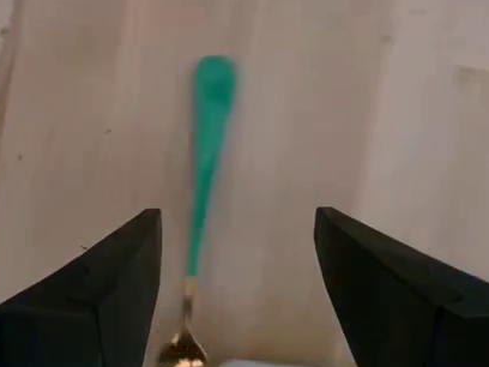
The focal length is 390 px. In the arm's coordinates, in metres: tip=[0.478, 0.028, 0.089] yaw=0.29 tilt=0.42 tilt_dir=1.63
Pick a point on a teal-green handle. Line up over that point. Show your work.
Teal-green handle: at (215, 84)
Spot straight below the gripper: (203, 203)
Offset right in the image ≈ 0.005 m
Offset up in the image ≈ 0.060 m
Image right, in the arm's axes = (cos(yaw), sin(yaw)) = (cos(0.29), sin(0.29)) = (0.958, 0.286)
Image up, in the arm's axes = (-sin(yaw), cos(yaw)) = (-0.286, 0.958)
Move = offset right · image right + offset up · image up = 0.005 · (0.958, 0.286) + 0.060 · (-0.286, 0.958) = (-0.012, 0.059) m
New position = tip + move = (0.478, 0.028) + (-0.012, 0.059) = (0.466, 0.087) m
Distance to move = √((-0.012)² + 0.059²) = 0.060 m
Lined up before moving (within 0.02 m)? 0.060 ≥ 0.02, so no
